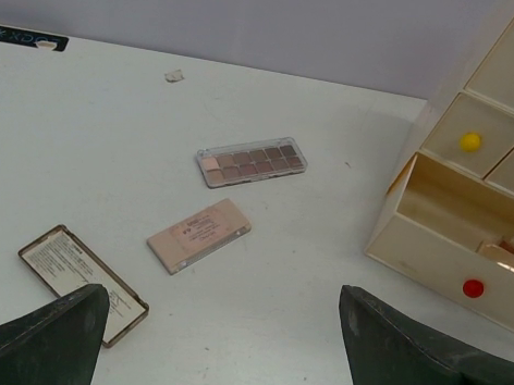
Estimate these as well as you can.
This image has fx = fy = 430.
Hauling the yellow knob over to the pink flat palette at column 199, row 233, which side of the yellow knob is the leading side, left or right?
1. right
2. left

2.

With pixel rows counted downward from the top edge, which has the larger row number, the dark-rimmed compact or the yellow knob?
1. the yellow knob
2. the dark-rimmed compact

2.

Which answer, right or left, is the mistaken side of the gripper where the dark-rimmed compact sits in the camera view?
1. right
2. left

1.

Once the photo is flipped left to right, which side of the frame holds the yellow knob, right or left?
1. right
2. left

2.

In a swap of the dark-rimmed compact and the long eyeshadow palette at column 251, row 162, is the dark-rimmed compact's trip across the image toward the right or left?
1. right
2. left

1.

